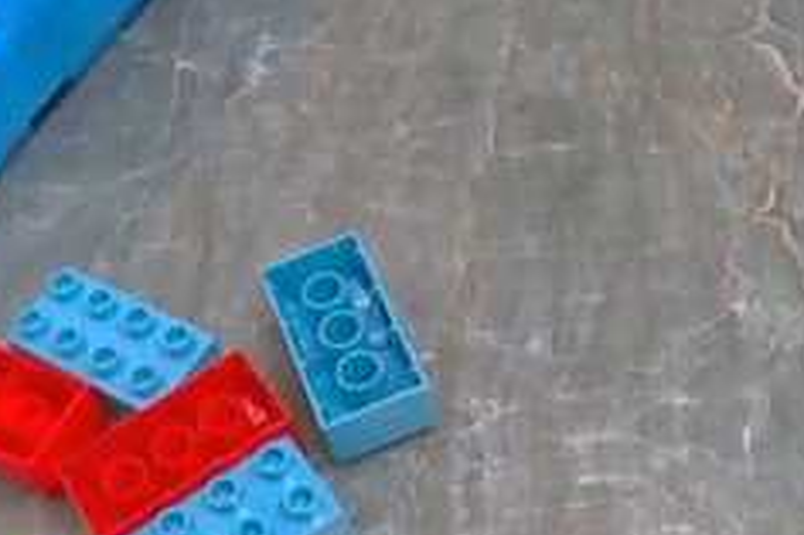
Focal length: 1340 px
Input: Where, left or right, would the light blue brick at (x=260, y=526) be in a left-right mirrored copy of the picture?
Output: right
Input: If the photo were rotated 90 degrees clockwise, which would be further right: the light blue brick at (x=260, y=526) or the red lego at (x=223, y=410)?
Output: the red lego
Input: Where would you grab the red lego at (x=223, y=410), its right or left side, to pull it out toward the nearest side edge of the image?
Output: left
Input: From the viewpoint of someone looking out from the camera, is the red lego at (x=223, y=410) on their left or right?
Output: left
